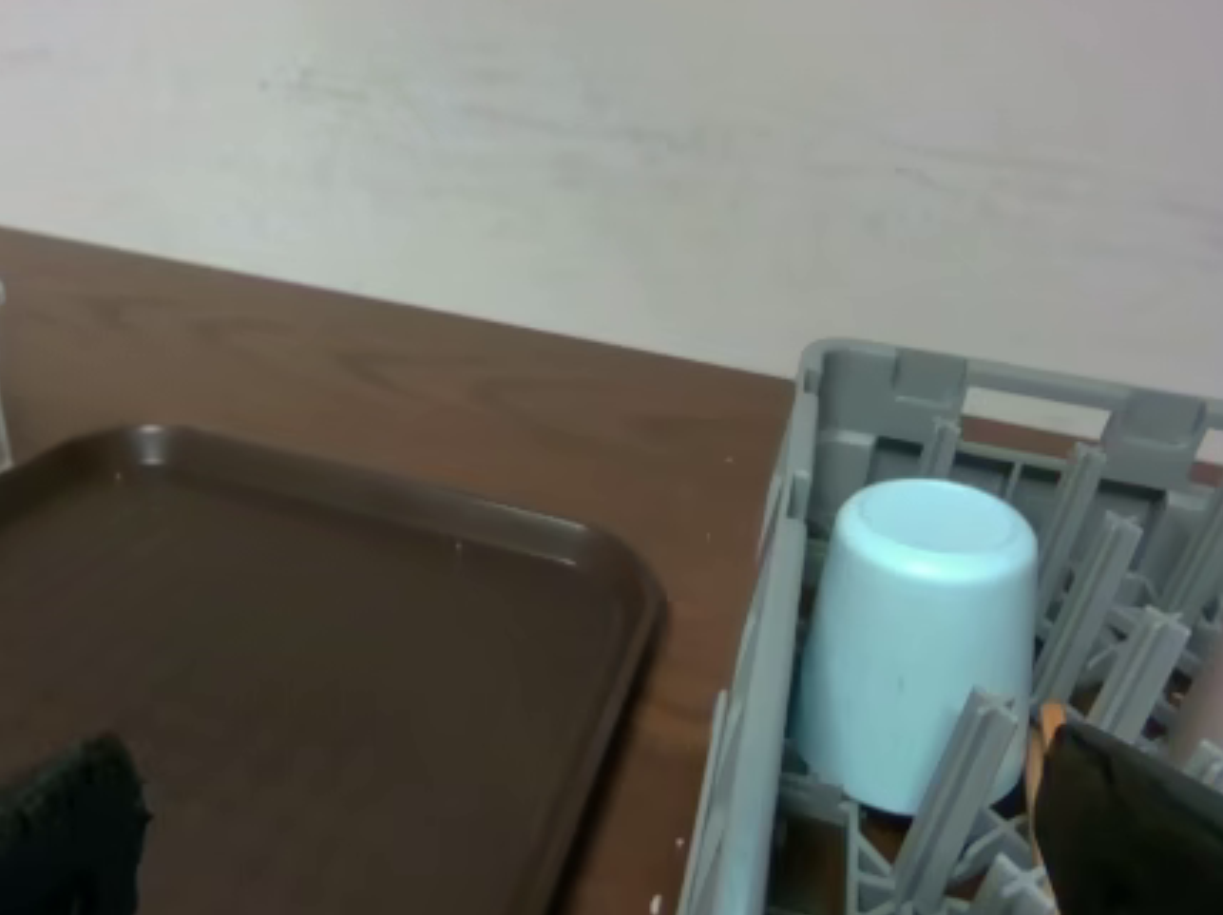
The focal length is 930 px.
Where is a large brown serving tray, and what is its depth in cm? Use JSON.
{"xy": [235, 674], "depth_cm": 33.9}
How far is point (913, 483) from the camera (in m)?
0.290
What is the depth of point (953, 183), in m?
0.521
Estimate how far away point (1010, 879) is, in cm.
18.6
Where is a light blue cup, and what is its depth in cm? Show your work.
Location: (913, 634)
Endpoints: (880, 811), (961, 484)
Size in pixels = sqrt((961 - 880)**2 + (811 - 484)**2) = 337 px
Physical size ~ 10.3 cm
Depth = focal length * physical size / size in pixels = 930 * 10.3 / 337 = 28.4 cm
